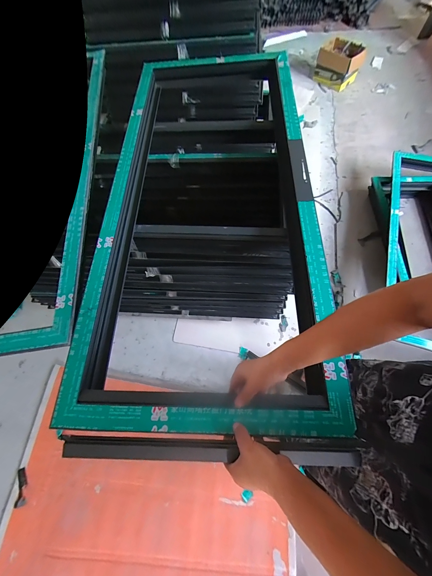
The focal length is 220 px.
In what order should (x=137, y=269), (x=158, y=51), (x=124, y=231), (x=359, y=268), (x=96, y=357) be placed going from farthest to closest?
(x=359, y=268) → (x=158, y=51) → (x=137, y=269) → (x=124, y=231) → (x=96, y=357)

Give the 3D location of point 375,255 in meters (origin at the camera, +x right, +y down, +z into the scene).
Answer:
(1.097, -0.224, 1.541)

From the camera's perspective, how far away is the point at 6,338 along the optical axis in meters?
0.513

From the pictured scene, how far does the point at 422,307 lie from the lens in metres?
0.290

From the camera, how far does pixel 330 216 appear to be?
5.572ft

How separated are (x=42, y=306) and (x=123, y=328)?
505mm

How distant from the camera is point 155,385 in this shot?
4.200 feet

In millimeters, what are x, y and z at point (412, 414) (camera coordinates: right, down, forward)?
(308, 198, 352)

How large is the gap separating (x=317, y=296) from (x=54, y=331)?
1.953 ft

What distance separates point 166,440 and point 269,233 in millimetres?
549

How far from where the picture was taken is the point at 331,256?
1522 mm

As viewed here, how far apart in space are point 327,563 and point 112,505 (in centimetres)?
125.8

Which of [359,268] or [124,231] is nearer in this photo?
[124,231]

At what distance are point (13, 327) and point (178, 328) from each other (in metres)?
1.046

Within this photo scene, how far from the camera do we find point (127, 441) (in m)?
0.370

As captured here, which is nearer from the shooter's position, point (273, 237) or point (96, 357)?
point (96, 357)

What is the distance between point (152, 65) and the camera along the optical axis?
909mm

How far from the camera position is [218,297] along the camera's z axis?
1158mm

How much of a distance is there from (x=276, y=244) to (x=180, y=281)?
0.465 m

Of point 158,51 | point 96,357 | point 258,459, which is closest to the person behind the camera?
point 258,459

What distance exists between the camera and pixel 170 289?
1.076 meters

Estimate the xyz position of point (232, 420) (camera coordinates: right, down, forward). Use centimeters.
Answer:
(3.0, 24.7, 42.1)

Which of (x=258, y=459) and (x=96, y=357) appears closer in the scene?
(x=258, y=459)
